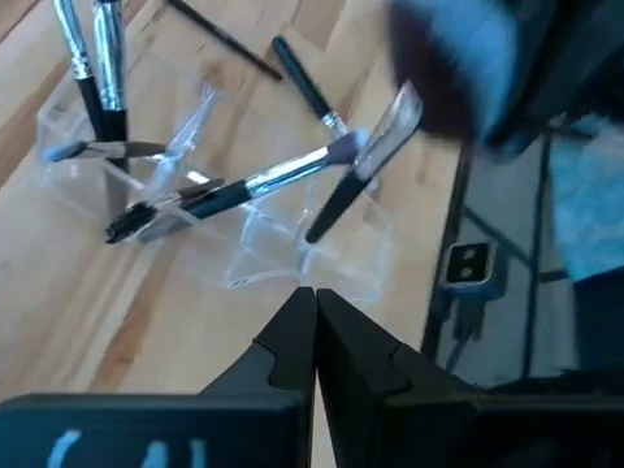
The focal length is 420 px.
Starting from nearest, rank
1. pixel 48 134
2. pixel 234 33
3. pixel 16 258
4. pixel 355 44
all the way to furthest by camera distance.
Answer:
pixel 16 258 < pixel 48 134 < pixel 234 33 < pixel 355 44

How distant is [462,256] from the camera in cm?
38.6

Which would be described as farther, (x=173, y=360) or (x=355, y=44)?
(x=355, y=44)

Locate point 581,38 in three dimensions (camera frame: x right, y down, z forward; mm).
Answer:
(91, -66, 148)

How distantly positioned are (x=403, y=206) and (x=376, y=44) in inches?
6.39

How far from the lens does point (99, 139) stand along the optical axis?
7.58 inches

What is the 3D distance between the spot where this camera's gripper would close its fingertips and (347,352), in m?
0.04

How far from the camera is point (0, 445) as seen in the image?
33 mm

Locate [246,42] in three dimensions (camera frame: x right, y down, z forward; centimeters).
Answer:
(-5.1, -14.9, 32.5)

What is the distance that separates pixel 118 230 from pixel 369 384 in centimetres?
20.8

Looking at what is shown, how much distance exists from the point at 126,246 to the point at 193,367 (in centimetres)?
8.3

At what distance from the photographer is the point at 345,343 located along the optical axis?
0.08m

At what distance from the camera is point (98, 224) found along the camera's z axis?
23.6 cm

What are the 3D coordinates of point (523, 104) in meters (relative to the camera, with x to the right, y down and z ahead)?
(0.069, -0.043, 0.144)

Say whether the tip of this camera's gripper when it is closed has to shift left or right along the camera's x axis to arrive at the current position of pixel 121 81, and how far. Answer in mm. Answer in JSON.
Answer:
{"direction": "left", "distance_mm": 90}

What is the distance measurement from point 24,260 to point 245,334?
136 millimetres

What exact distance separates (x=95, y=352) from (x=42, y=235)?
7.0cm

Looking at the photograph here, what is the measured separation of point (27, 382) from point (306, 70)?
0.974 ft

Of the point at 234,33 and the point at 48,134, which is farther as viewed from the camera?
the point at 234,33

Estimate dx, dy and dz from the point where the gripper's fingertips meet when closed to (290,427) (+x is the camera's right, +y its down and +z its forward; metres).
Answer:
(-0.004, -0.004, -0.075)

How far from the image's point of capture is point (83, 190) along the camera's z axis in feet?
0.77

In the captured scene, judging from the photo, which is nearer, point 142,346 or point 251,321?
point 142,346

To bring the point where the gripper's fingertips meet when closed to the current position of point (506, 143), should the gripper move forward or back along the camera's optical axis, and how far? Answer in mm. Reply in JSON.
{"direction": "forward", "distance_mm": 31}

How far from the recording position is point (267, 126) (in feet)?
1.05

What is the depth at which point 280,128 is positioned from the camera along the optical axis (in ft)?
1.07

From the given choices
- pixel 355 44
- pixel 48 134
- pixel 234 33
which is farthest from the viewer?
pixel 355 44

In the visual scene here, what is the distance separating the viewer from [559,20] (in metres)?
0.15
